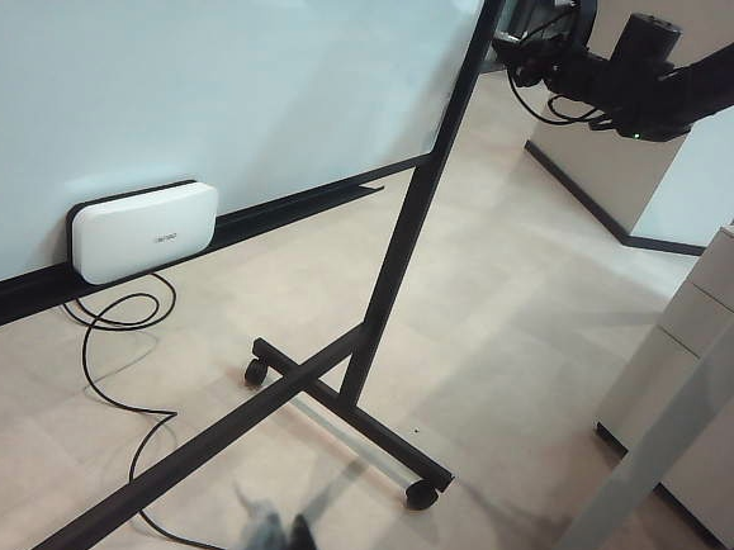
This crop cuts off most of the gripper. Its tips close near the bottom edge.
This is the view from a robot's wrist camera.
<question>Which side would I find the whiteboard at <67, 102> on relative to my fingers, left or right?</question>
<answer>left</answer>
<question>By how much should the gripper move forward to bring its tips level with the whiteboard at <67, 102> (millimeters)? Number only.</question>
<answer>324</answer>
